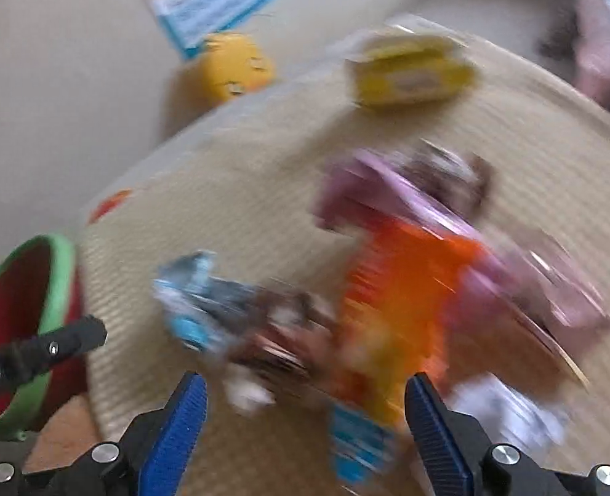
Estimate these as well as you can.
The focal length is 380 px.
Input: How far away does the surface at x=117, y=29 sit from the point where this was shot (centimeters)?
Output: 55.5 centimetres
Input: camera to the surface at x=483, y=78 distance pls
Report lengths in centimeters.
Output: 33.8 centimetres
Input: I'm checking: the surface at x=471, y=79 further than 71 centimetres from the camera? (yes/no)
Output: no
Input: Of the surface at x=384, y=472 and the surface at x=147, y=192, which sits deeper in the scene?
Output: the surface at x=147, y=192
